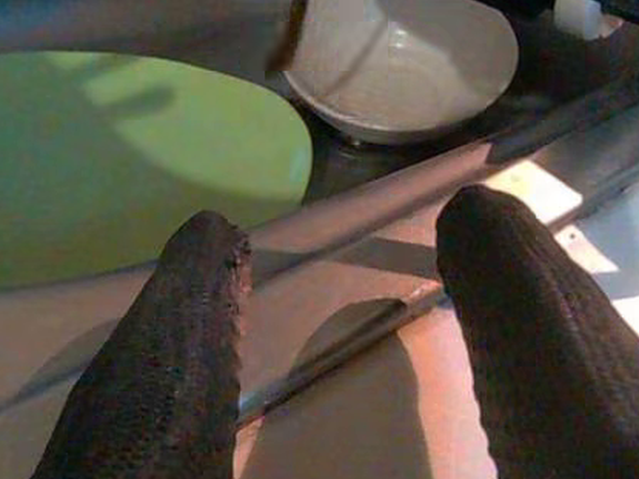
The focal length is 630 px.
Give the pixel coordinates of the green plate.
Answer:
(91, 164)

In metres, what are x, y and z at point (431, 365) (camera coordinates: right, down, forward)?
(0.019, 0.022, 0.111)

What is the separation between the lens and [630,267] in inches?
5.37

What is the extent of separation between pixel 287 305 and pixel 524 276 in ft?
0.153

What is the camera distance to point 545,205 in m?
0.136

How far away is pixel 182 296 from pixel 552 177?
9.6cm

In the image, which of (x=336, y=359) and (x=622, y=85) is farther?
(x=622, y=85)

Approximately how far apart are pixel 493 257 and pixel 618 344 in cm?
1.9

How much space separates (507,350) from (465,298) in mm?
14

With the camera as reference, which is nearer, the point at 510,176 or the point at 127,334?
the point at 127,334

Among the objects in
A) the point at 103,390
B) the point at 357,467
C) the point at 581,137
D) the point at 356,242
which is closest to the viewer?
the point at 103,390

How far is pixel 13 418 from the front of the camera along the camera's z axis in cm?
9.0

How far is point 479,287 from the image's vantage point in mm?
85

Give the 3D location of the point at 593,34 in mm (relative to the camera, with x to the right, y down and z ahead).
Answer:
(73, -55, 167)

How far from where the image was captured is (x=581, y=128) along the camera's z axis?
15.1 centimetres

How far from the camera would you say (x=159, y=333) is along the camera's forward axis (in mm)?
70

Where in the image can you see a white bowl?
(405, 56)

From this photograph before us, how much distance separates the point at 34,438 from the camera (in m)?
0.089

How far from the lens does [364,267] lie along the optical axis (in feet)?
0.383
